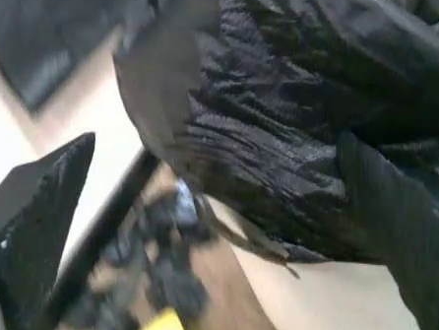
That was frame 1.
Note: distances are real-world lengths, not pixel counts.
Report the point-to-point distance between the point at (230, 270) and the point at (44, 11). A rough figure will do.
Straight line: 334 mm.
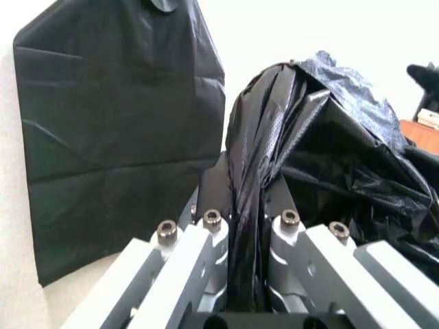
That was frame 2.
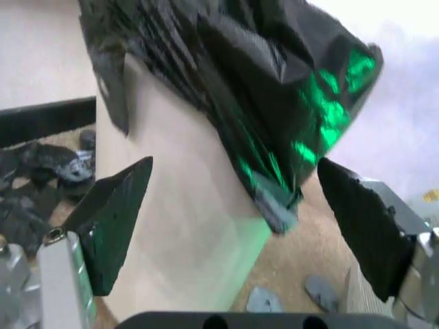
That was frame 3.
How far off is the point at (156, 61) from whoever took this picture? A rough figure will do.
I'd say 141 mm.
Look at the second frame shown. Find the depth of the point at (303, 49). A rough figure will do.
That's 570 mm.
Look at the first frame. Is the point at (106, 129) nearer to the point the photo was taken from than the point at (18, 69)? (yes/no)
No.
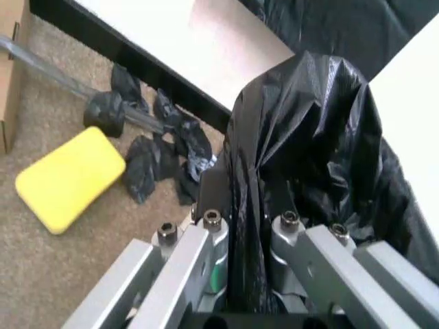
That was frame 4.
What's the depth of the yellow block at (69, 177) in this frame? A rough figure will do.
284 mm or so.
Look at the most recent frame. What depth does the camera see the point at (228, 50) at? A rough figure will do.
403 mm or so.
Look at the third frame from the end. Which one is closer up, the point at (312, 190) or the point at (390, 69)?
The point at (312, 190), I think.
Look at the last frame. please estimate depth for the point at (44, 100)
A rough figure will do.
Depth: 324 mm.
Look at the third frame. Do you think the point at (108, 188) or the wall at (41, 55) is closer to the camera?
The point at (108, 188) is closer.
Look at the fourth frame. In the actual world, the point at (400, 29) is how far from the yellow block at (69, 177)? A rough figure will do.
It's about 508 mm.
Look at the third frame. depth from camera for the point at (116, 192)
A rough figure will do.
Estimated at 91 mm.
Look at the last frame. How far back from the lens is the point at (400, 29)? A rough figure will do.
It's roughly 350 mm from the lens.
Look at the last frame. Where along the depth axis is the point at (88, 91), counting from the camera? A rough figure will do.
It's 329 mm away.
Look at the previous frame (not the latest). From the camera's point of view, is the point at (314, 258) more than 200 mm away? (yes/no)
Yes.
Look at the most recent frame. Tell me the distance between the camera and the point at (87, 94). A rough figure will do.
Close to 328 mm.
